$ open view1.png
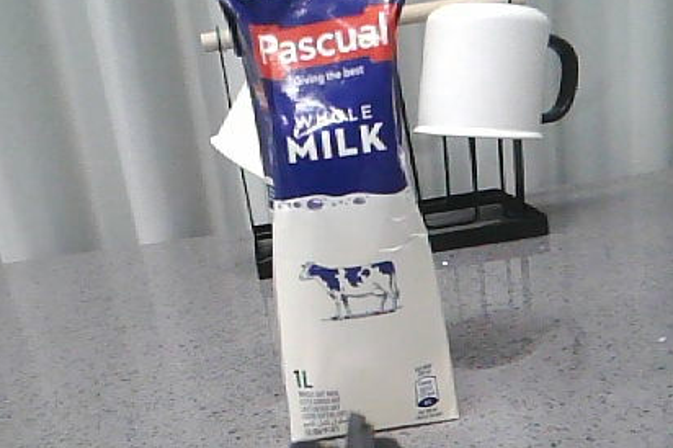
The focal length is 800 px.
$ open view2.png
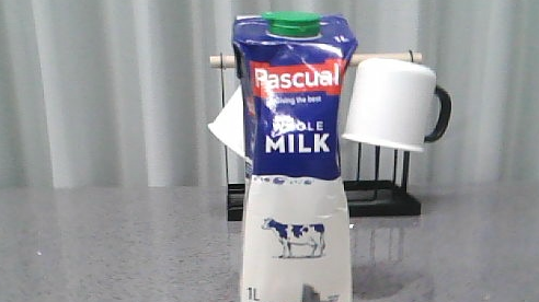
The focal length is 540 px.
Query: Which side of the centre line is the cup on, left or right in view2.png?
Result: right
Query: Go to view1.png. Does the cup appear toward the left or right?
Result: right
